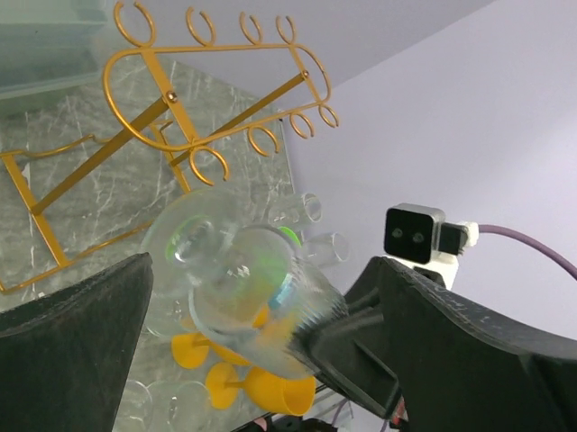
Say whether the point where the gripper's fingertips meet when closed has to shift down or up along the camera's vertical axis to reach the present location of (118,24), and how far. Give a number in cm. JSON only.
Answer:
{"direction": "up", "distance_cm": 15.8}

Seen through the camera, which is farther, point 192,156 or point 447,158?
point 447,158

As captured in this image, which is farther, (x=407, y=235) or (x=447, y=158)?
(x=447, y=158)

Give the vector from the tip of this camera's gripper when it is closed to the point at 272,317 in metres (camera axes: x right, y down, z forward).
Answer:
(0.001, 0.034, 0.052)

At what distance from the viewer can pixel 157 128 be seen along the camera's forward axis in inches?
27.06

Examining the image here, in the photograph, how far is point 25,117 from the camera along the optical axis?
52.3 centimetres

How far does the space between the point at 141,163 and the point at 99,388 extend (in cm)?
59.7

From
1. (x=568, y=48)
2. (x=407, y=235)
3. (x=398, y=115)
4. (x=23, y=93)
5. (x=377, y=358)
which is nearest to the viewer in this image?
(x=377, y=358)

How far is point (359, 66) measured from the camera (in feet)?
3.055

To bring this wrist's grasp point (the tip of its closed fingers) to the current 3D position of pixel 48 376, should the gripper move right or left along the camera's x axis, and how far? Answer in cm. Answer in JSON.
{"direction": "left", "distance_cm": 4.3}

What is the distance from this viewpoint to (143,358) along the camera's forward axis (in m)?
0.561

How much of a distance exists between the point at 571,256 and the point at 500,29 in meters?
0.457

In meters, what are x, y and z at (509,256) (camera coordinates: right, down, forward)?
(0.418, 0.076, 0.739)

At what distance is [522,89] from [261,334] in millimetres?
776

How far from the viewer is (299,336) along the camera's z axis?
207 mm

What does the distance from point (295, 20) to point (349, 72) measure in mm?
246

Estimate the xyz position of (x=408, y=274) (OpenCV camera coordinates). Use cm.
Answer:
(3.7, 1.8, 12.0)

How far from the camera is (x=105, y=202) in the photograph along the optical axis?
22.91 inches

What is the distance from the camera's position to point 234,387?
2.135ft

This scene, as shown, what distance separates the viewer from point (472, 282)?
30.56 inches

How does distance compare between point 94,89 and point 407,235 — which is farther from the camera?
point 94,89

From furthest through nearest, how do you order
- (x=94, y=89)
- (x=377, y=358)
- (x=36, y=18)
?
1. (x=94, y=89)
2. (x=36, y=18)
3. (x=377, y=358)

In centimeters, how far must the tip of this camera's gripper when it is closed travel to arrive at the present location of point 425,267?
19.6

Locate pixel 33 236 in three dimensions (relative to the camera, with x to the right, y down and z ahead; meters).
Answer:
(-0.328, 0.026, 0.491)

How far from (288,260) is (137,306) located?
0.090 m

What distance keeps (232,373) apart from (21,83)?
529mm

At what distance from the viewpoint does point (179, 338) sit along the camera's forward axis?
2.017ft
